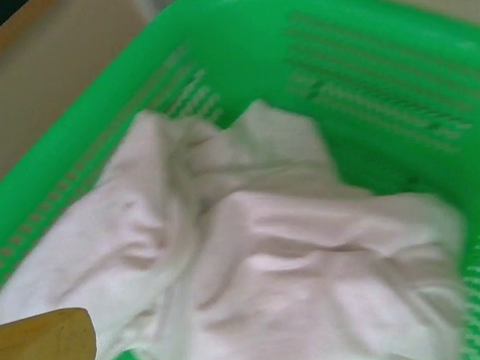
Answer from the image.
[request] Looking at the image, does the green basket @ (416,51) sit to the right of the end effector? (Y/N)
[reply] Y
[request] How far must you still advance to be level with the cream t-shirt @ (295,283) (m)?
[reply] Approx. 0.095 meters.
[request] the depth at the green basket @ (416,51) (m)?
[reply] 0.243 meters.
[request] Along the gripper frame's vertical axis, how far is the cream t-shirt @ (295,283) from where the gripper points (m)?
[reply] Move the gripper 0.068 meters down.
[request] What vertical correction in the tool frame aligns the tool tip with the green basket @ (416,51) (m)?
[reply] 0.037 meters up in the tool frame.
